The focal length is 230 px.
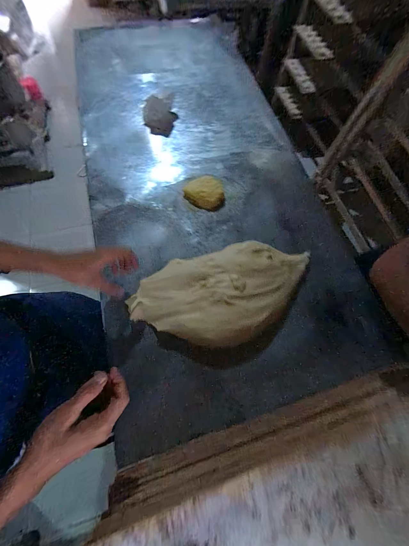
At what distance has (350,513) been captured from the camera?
0.26 metres

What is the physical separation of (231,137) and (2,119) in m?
1.80

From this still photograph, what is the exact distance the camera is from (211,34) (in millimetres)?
952

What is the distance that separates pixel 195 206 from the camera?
611 mm

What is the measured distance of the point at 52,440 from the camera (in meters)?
0.26

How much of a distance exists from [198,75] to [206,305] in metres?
0.86

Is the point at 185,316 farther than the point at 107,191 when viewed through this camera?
No

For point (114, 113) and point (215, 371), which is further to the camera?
point (114, 113)

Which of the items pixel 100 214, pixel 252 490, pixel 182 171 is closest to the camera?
pixel 252 490

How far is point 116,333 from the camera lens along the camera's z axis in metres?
0.47

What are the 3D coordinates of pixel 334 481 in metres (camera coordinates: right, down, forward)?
(0.158, 0.253, 0.275)

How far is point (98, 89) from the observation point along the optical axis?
0.81 metres

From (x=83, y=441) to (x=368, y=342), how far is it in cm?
48.7

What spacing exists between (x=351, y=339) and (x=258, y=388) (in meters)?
0.21

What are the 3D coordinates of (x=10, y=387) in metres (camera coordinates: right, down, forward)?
(-0.318, 0.188, 0.370)

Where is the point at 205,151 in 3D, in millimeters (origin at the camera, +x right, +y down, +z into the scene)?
(3, -373, 697)

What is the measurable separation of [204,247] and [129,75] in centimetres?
75.0

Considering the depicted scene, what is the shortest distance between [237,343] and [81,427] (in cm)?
29.6

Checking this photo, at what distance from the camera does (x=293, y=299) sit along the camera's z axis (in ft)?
1.69

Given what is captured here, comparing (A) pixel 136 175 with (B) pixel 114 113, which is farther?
(B) pixel 114 113

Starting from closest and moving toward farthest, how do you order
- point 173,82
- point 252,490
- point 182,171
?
1. point 252,490
2. point 182,171
3. point 173,82

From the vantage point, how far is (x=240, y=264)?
0.51 metres

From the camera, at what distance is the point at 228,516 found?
0.845 ft
